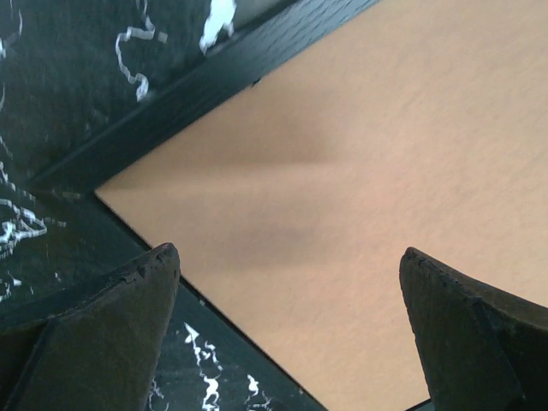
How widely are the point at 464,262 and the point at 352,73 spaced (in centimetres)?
15.1

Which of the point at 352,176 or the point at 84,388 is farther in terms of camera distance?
the point at 352,176

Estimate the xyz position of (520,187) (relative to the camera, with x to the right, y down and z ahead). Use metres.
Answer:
(0.150, -0.011, 0.215)

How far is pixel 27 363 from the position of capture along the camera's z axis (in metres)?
0.067

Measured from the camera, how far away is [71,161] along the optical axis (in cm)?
17.2

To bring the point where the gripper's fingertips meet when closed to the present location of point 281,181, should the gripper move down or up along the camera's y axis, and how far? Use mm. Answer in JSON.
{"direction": "up", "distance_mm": 32}

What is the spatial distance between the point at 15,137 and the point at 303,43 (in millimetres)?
143

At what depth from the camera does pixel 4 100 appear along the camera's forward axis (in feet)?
0.569

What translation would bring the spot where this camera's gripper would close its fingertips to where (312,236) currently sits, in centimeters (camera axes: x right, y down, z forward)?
(1.6, -0.1, 6.6)

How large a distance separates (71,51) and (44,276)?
131mm

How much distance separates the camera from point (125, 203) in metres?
0.189

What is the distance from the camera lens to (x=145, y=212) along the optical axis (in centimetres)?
19.4

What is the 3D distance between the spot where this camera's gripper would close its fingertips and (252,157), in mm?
60

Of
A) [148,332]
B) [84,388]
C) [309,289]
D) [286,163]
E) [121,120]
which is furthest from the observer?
[309,289]

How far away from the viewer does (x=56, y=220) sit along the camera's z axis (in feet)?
0.676

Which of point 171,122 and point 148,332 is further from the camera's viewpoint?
point 171,122

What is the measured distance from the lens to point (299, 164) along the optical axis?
0.630 feet

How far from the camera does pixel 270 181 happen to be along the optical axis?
0.640ft

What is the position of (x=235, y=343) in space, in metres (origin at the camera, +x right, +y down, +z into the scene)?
(-0.025, 0.092, 0.246)

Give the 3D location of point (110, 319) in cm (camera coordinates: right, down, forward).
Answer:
(-4.1, 2.9, 9.6)

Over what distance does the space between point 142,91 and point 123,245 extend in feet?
0.263

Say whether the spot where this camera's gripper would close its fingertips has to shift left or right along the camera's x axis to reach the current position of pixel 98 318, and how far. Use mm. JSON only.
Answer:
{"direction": "left", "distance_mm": 48}

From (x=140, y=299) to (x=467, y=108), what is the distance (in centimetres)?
17.6

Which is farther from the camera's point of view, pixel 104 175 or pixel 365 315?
pixel 365 315

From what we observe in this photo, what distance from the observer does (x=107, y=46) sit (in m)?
0.168

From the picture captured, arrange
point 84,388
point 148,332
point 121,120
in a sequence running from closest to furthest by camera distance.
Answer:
point 84,388, point 148,332, point 121,120

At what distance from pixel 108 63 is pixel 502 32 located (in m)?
0.185
